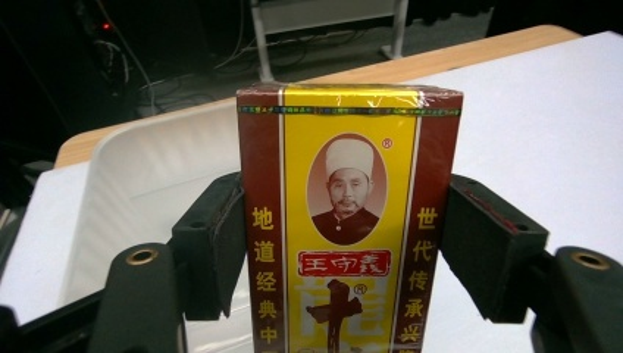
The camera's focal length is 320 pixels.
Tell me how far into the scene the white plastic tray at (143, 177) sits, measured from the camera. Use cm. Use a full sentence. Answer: The estimated depth of the white plastic tray at (143, 177) from the camera is 24.8 cm.
